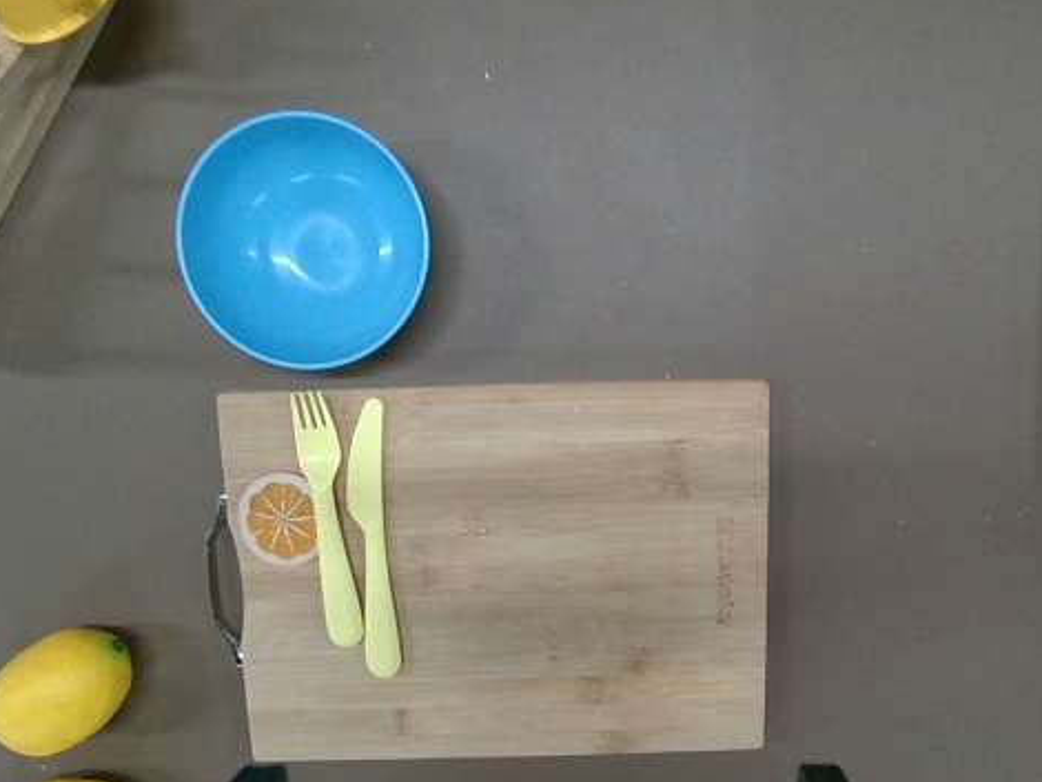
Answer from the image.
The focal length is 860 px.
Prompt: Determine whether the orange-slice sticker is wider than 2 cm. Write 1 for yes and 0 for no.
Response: 1

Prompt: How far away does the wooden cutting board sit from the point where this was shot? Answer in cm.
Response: 53.1 cm

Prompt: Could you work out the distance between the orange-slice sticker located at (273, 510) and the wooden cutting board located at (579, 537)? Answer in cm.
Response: 18.7 cm

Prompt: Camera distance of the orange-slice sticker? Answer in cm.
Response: 52.2 cm

